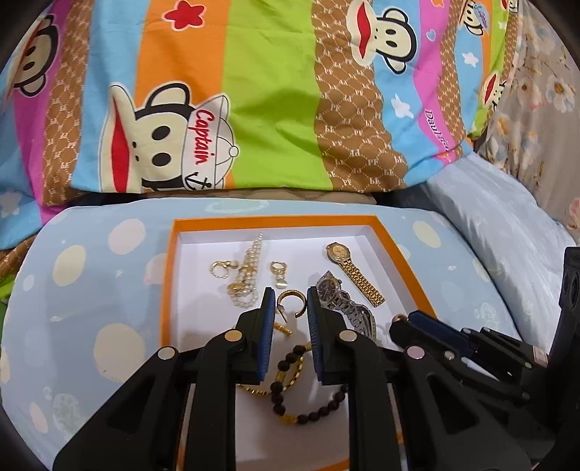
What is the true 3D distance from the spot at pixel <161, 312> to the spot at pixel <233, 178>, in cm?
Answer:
21.4 cm
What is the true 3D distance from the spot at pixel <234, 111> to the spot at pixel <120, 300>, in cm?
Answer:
27.2 cm
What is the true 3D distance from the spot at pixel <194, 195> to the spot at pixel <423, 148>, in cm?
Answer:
41.6 cm
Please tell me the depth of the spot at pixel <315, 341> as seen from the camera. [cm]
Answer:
8.1 cm
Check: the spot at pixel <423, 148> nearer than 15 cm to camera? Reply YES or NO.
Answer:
NO
